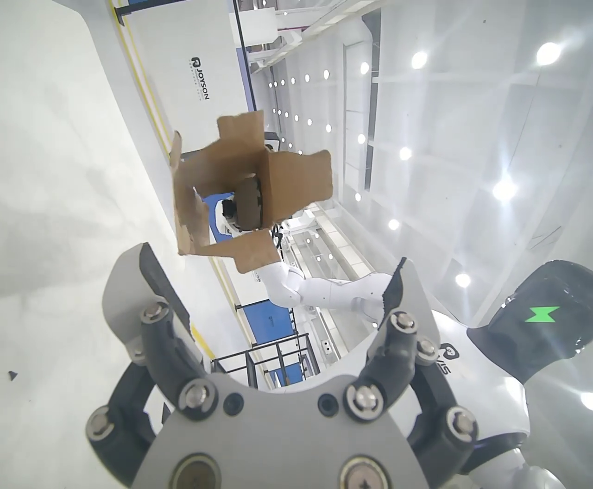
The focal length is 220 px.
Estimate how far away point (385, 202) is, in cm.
504.2
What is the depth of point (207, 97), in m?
2.47
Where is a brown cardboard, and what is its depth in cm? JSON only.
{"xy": [293, 180], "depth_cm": 18.1}
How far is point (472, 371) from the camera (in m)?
0.36
